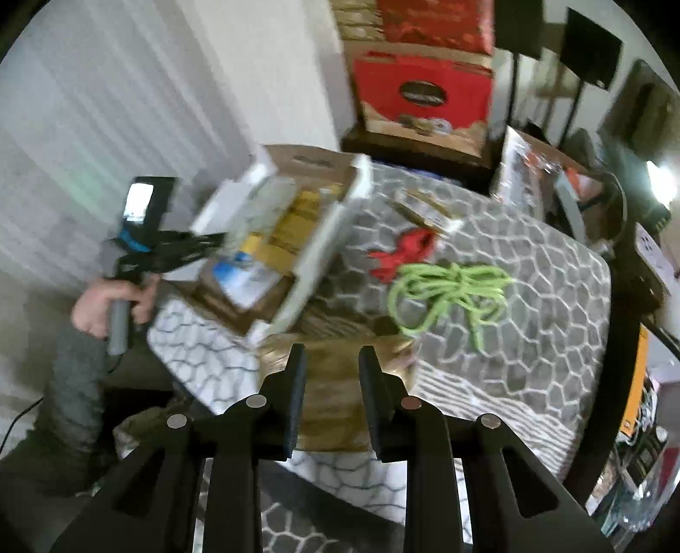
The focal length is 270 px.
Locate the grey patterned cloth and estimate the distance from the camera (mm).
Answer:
(532,273), 264 mm

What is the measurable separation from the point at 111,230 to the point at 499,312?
66.7cm

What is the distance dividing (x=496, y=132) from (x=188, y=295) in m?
1.109

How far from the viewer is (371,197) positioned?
0.348m

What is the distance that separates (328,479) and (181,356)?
243 mm

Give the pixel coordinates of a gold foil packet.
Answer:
[334,398]

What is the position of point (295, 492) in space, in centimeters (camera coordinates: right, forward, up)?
(-4.6, 20.9, -23.0)

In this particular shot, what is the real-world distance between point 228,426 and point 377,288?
244 millimetres

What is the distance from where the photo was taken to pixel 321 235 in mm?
265

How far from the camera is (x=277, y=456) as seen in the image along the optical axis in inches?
2.50

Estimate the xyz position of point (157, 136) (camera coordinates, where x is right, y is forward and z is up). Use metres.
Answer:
(-0.346, 0.365, 0.271)

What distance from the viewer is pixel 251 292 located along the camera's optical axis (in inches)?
12.45

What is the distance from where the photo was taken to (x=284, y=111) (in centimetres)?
46.3

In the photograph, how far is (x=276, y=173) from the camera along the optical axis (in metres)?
0.409

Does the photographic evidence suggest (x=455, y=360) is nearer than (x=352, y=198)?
Yes

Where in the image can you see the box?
(334, 225)

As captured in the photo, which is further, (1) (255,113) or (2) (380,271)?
(1) (255,113)

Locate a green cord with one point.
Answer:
(451, 294)

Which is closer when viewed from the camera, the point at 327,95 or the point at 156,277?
the point at 156,277

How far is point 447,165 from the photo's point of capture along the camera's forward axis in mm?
635

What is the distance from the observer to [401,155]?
678 millimetres
